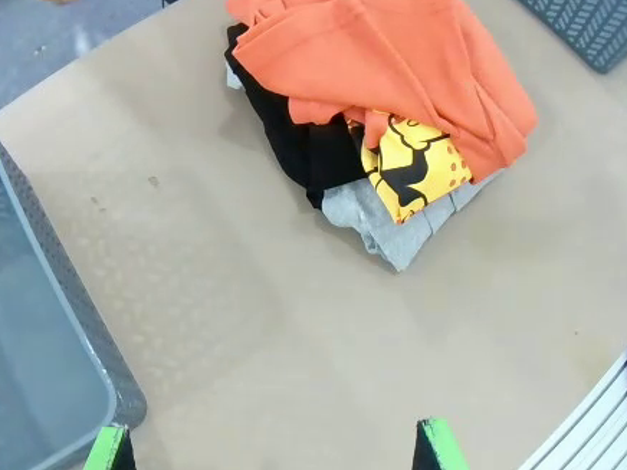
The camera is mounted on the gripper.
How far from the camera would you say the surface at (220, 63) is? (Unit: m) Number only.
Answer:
0.518
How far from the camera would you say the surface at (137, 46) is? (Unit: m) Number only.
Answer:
0.522
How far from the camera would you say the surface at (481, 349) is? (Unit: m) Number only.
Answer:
0.432
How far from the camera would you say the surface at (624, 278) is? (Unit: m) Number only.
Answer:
0.468
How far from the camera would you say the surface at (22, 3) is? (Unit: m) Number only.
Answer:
1.679
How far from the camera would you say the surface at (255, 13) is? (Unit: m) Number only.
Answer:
0.386
